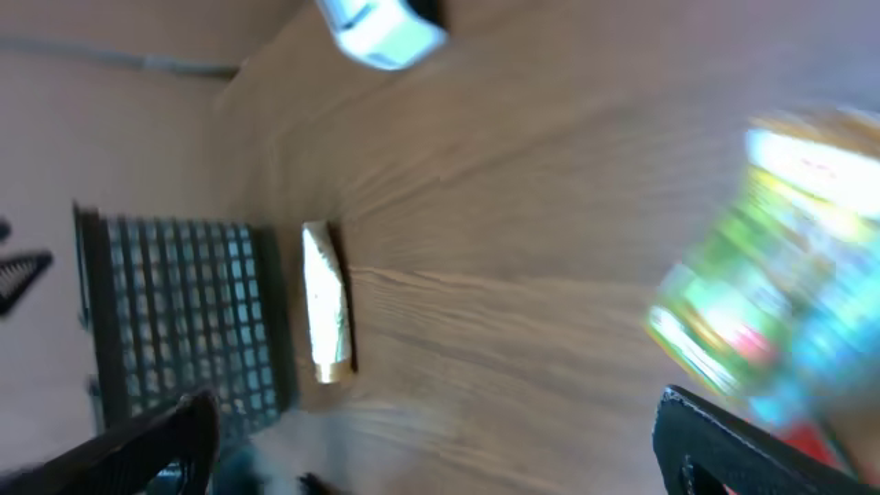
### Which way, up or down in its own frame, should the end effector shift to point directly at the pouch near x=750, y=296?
Down.

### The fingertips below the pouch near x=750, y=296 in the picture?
Yes.

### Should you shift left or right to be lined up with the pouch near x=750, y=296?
Right.

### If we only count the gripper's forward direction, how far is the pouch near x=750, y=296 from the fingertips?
9.6 cm.

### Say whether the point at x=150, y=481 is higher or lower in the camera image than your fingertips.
Lower.

